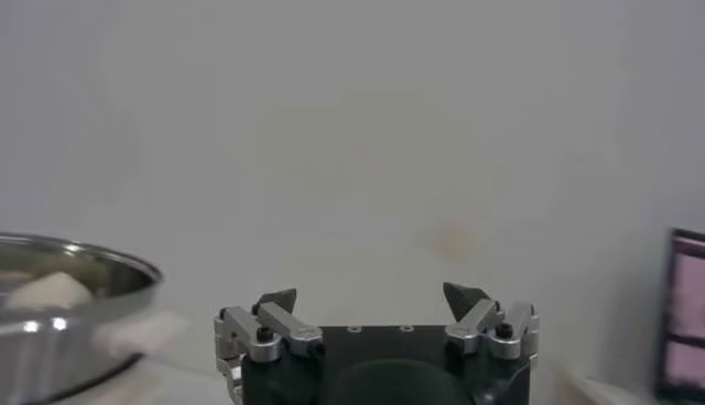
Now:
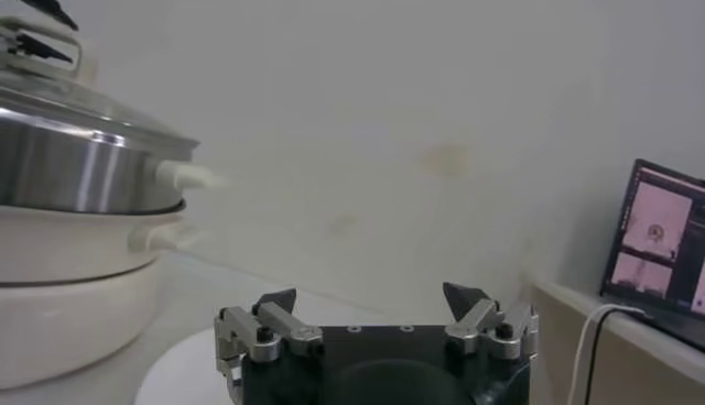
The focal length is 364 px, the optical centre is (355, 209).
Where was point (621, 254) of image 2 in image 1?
[675, 345]
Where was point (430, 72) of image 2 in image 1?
[421, 153]
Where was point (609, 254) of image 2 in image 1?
[655, 344]
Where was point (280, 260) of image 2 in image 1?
hidden
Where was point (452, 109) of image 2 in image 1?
[449, 189]
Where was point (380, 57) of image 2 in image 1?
[367, 145]
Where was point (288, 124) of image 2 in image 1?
[279, 223]
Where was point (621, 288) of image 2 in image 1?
[685, 390]
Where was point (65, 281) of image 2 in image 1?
out of view
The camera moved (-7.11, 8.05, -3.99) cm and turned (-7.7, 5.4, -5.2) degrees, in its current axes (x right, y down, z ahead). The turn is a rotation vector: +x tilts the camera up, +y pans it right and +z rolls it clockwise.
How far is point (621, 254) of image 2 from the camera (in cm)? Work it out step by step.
Match in image 1: (675, 345)
Lens distortion: small
With the camera's turn undone = (675, 345) rotated by (7.7, -5.4, 5.2) degrees = (598, 308)
Parallax in y = 308 - 254 = 54 px
Pixels from centre = 308 - 209 = 99 px
Depth = (focal length * move down - pixels from centre * move ahead) / parallax = (364 * 8.05 - 99 * (-3.99)) / 54 = (2930.2 - (-395.01)) / 54 = 3325.21 / 54 = 61.6 cm
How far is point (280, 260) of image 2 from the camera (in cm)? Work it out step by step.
Match in image 1: hidden, so can't triangulate
Estimated depth ≈ 69.8 cm
